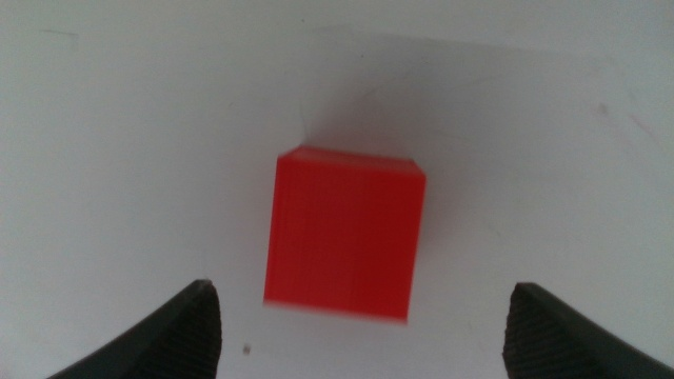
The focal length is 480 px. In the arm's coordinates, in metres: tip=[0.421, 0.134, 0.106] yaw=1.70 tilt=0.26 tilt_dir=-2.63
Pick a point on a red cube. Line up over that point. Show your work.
Red cube: pixel (345, 234)
Going straight down, the gripper lands at: (369, 265)
Error right in the image ~ -0.009 m
Error up in the image ~ 0.010 m
Image right, in the arm's axes = (cos(yaw), sin(yaw)) = (cos(1.70), sin(1.70)) = (-0.129, 0.992)
Image up, in the arm's axes = (-sin(yaw), cos(yaw)) = (-0.992, -0.129)
Move = error right * image right + error up * image up = -0.009 * (-0.129, 0.992) + 0.010 * (-0.992, -0.129) = (-0.009, -0.010) m
New position = tip + move = (0.421, 0.134) + (-0.009, -0.010) = (0.412, 0.124) m
Distance to move = sqrt((-0.009)**2 + (-0.010)**2) = 0.013 m
Lined up before moving (within 0.02 m)? 0.013 < 0.02, so yes
